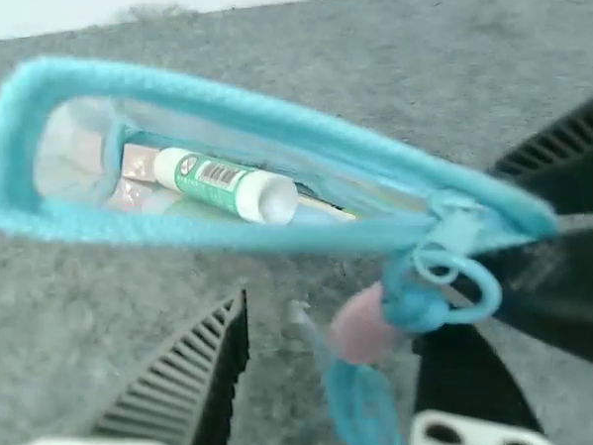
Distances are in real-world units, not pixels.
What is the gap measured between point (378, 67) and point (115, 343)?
28.3 centimetres

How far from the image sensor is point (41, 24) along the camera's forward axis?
1.207 feet

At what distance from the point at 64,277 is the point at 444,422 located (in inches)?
8.50

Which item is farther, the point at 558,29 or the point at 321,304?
the point at 558,29

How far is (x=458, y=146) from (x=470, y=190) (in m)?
0.226

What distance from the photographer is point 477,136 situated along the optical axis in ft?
1.050

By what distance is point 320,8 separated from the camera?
16.50 inches

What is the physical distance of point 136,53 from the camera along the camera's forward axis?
0.362 meters

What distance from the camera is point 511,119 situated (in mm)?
333

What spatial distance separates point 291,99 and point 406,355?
205mm

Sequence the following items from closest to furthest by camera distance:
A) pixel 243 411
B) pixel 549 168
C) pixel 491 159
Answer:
pixel 549 168, pixel 243 411, pixel 491 159

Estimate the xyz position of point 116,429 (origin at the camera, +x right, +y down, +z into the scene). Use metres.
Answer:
(-0.031, 0.036, 0.077)

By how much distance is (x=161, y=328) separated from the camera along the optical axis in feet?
0.716

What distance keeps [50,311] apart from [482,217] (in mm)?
207

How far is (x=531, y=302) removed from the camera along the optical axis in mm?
95

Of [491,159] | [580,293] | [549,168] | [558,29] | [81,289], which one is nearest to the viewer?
[580,293]

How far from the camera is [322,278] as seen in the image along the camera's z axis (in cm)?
24.1

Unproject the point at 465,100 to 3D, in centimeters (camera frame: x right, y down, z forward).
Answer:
(12.9, -9.3, 34.4)

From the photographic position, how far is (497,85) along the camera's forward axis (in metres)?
0.358

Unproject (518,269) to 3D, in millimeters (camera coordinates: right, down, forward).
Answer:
(50, 11, 102)

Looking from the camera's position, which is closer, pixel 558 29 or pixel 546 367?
pixel 546 367

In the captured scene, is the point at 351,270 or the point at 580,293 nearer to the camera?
the point at 580,293

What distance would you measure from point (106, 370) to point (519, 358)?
197mm
